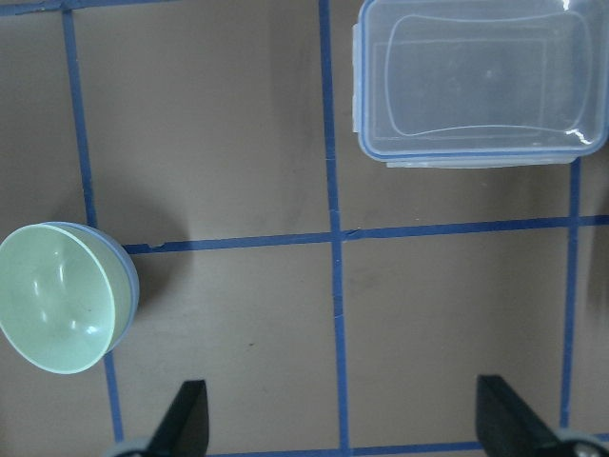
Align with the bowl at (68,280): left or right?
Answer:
Left.
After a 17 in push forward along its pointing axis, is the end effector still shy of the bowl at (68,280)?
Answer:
No.
